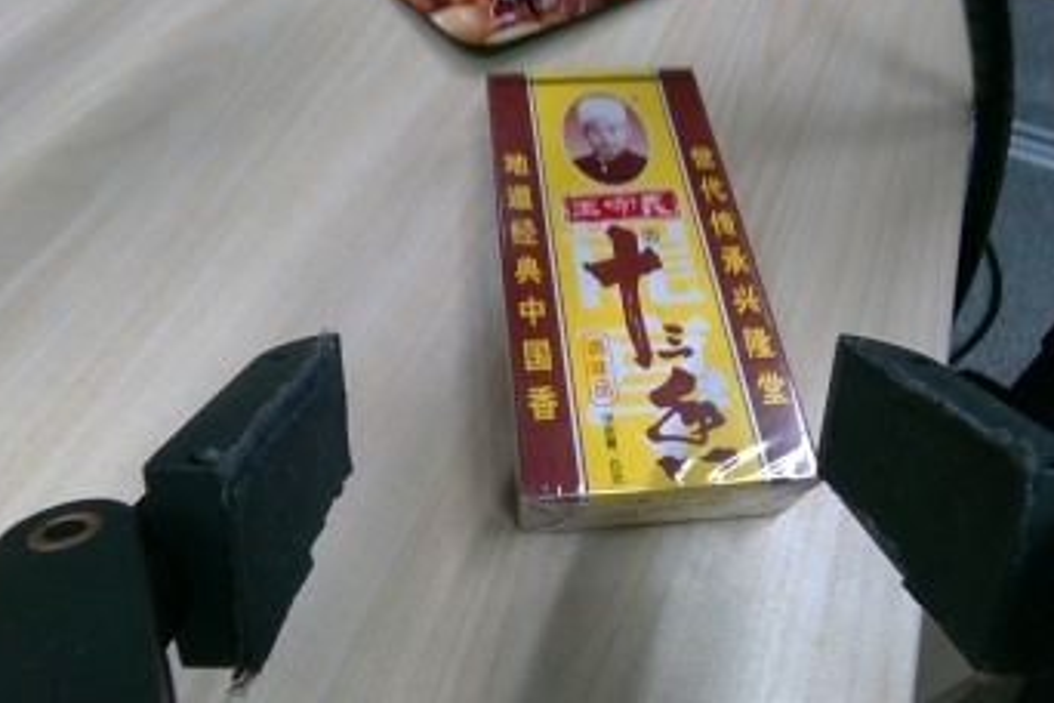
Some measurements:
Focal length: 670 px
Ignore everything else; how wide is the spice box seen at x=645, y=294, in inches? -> Around 2.2 inches.
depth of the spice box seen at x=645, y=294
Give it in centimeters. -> Around 14.7 centimeters.
